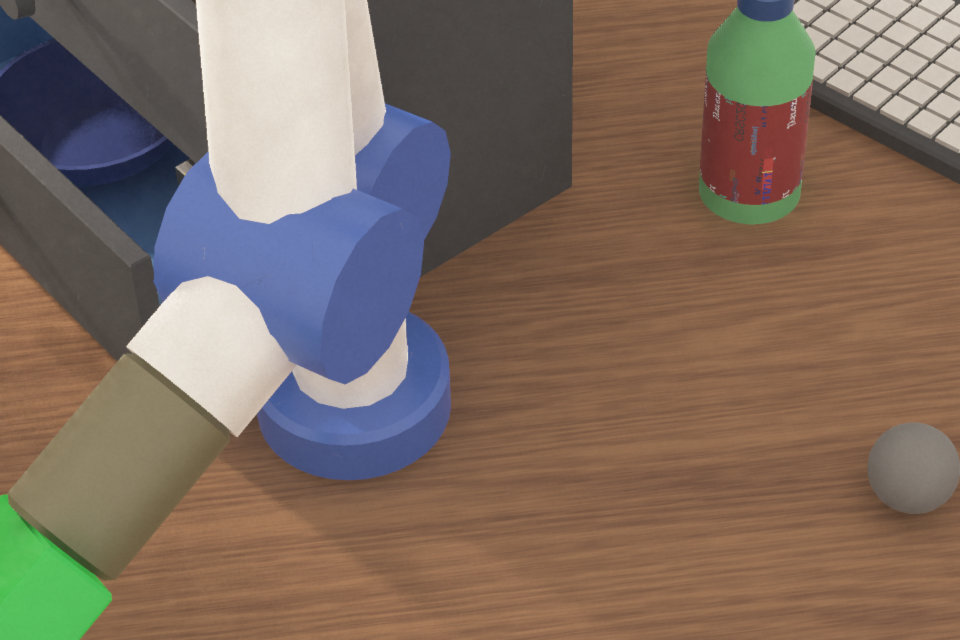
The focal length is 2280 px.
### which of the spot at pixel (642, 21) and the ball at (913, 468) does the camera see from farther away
Of the two, the spot at pixel (642, 21) and the ball at (913, 468), the farther is the spot at pixel (642, 21).

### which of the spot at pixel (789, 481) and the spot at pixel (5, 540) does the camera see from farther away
Of the two, the spot at pixel (789, 481) and the spot at pixel (5, 540), the farther is the spot at pixel (789, 481).

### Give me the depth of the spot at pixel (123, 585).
The distance from the camera to the spot at pixel (123, 585) is 111.1 centimetres.

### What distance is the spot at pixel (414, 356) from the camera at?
Measured from the camera, the spot at pixel (414, 356) is 116.4 centimetres away.

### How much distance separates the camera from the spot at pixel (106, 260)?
The depth at the spot at pixel (106, 260) is 113.5 centimetres.

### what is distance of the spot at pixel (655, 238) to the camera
The distance between the lens and the spot at pixel (655, 238) is 127.0 centimetres.

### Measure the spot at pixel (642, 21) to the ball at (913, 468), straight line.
The Euclidean distance from the spot at pixel (642, 21) to the ball at (913, 468) measures 41.2 centimetres.

